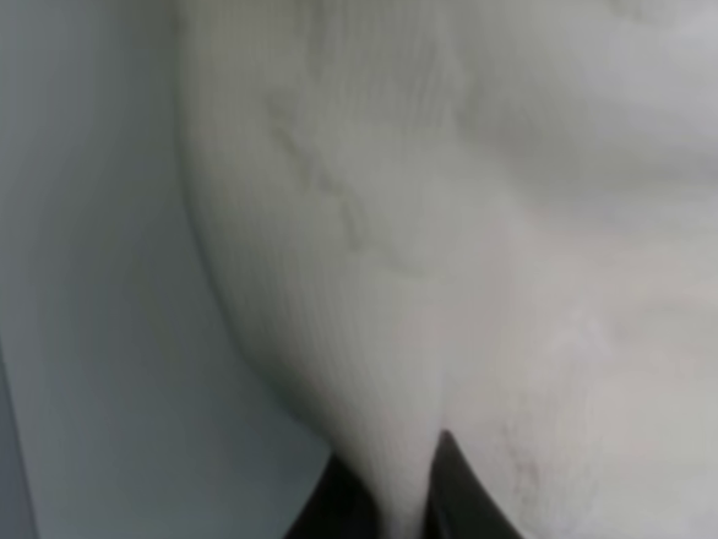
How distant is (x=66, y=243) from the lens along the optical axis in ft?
0.503

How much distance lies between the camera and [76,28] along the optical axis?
0.471ft

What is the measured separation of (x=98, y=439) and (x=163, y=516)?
23mm

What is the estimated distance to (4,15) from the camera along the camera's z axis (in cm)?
14.3

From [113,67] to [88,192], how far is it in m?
0.025

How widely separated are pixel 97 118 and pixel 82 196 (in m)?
0.016

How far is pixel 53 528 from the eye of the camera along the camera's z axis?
0.170 meters

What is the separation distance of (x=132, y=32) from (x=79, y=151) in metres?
0.025

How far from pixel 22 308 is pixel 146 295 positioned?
0.083 feet

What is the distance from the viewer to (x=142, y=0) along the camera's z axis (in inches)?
5.61

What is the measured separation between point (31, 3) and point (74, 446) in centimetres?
9.1

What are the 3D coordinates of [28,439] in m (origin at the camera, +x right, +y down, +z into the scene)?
(-0.071, 0.037, 0.164)

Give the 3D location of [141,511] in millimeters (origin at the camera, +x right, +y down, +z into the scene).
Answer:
(-48, 54, 169)

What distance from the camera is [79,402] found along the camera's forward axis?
0.162 metres

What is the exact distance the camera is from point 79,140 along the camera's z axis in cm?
14.8

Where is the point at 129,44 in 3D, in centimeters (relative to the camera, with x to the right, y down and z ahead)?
(-4.4, -4.3, 14.4)

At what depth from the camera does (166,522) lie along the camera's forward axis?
0.556ft

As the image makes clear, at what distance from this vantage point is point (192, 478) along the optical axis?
167mm
